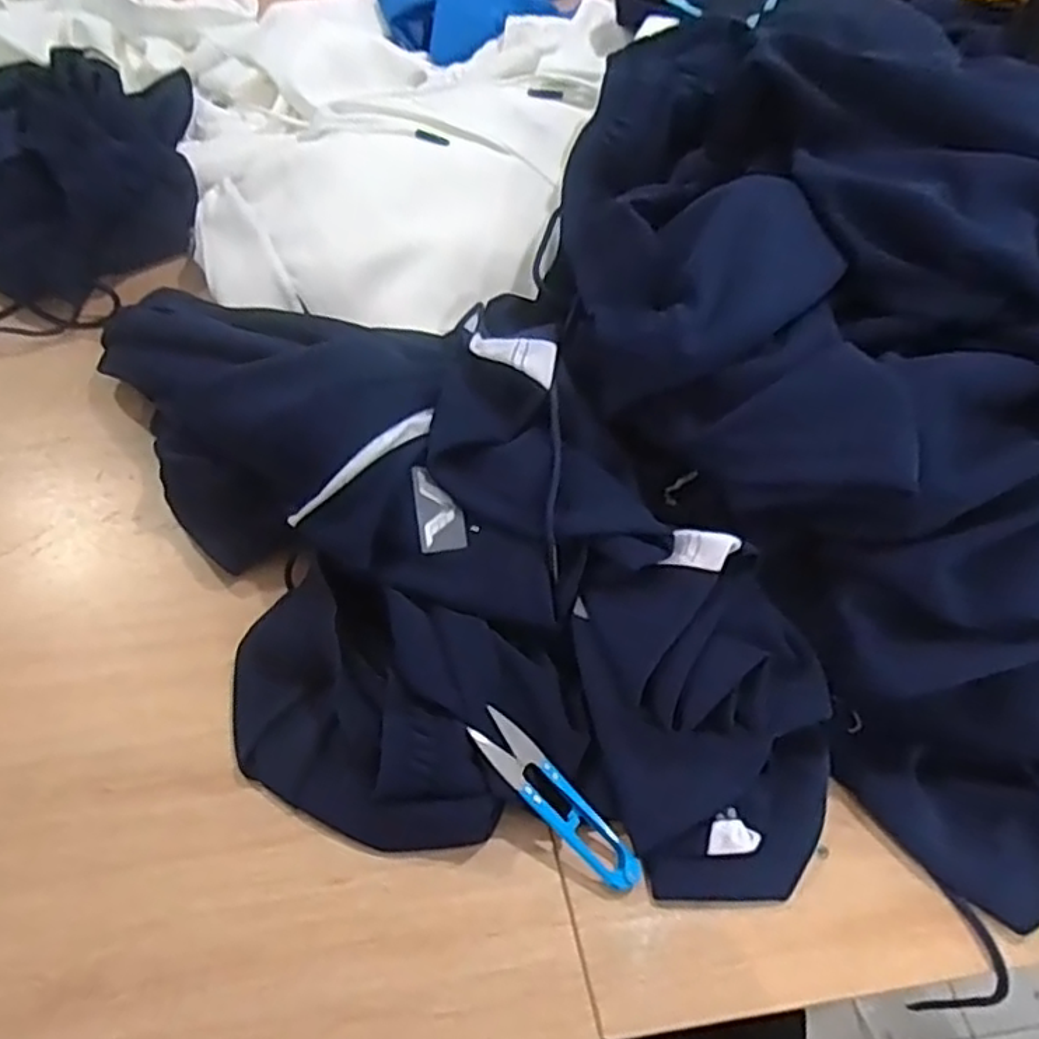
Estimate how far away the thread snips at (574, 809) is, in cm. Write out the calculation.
Edge pixels: (486, 708), (642, 879)
Real size ~ 12.8 cm
Apparent size = sqrt((642 - 486)**2 + (879 - 708)**2) = 231 px
Focal length ~ 790 px
Depth = focal length * real size / apparent size = 790 * 12.8 / 231 = 43.8 cm
